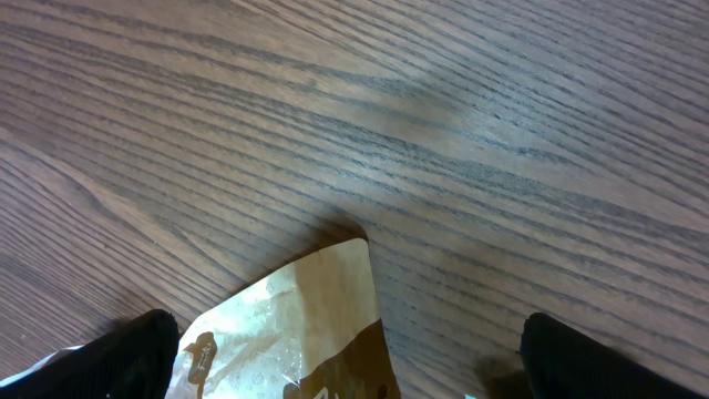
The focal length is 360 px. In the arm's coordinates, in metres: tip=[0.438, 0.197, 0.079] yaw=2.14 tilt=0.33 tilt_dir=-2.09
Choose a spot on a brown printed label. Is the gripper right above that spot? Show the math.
Brown printed label: at (352, 376)
Where the gripper would land: (378, 246)
Error right in the image: about -0.008 m
Error up in the image: about -0.051 m
Image right, in the arm's axes = (cos(yaw), sin(yaw)) = (cos(2.14), sin(2.14)) = (-0.539, 0.842)
Image up, in the arm's axes = (-sin(yaw), cos(yaw)) = (-0.842, -0.539)
Move = error right * image right + error up * image up = -0.008 * (-0.539, 0.842) + (-0.051) * (-0.842, -0.539) = (0.047, 0.021) m
Target = tip + move = (0.438, 0.197) + (0.047, 0.021) = (0.485, 0.218) m
Length of the move = sqrt(0.047^2 + 0.021^2) = 0.051 m
Lined up (within 0.02 m)? 0.051 >= 0.02, so no
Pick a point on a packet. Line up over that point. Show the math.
Packet: at (289, 344)
Where the gripper would land: (378, 246)
Error right in the image: about -0.031 m
Error up in the image: about -0.030 m
Image right, in the arm's axes = (cos(yaw), sin(yaw)) = (cos(2.14), sin(2.14)) = (-0.539, 0.842)
Image up, in the arm's axes = (-sin(yaw), cos(yaw)) = (-0.842, -0.539)
Move = error right * image right + error up * image up = -0.031 * (-0.539, 0.842) + (-0.030) * (-0.842, -0.539) = (0.042, -0.010) m
Target = tip + move = (0.438, 0.197) + (0.042, -0.010) = (0.480, 0.187) m
Length of the move = sqrt(0.042^2 + (-0.010)^2) = 0.043 m
Lined up before moving (within 0.02 m)? 0.043 >= 0.02, so no
